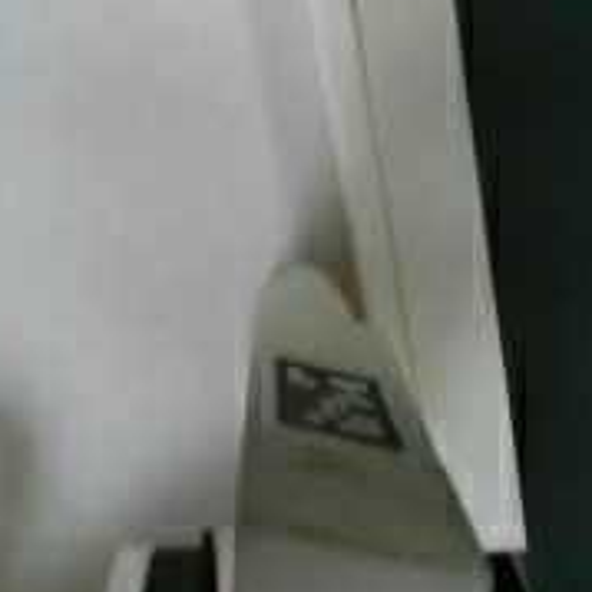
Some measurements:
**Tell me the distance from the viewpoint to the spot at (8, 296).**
About 0.141 metres

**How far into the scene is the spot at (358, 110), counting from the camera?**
About 0.117 metres

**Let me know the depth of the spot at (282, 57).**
About 0.139 metres

